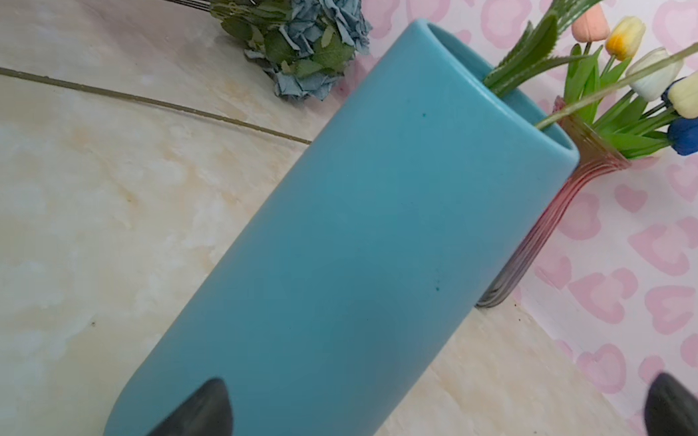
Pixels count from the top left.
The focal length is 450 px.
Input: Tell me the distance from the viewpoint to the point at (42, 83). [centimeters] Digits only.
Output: 35.4
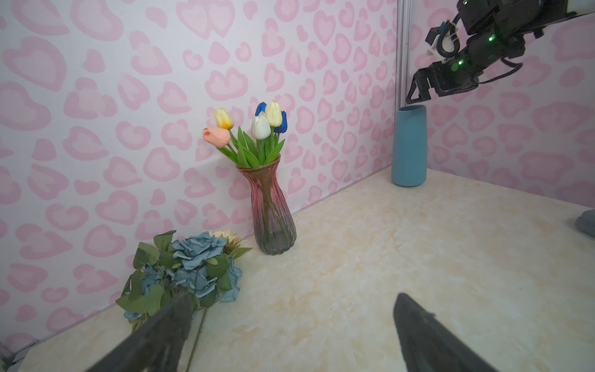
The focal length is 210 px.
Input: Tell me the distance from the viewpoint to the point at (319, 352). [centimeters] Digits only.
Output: 31.0
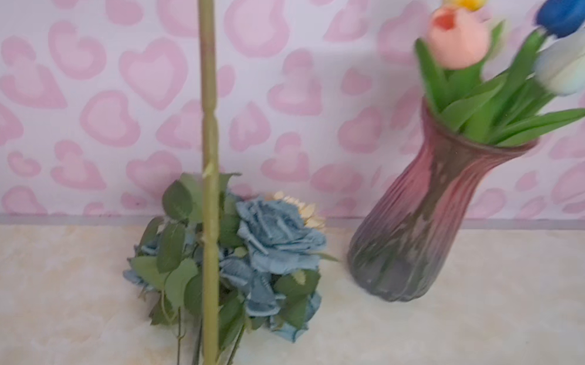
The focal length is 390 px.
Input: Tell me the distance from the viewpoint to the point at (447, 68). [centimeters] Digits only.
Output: 33.3
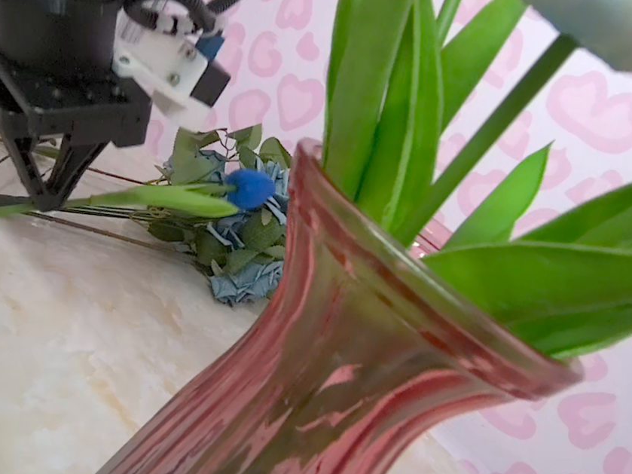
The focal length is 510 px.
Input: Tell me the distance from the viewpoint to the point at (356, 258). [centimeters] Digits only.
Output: 11.6
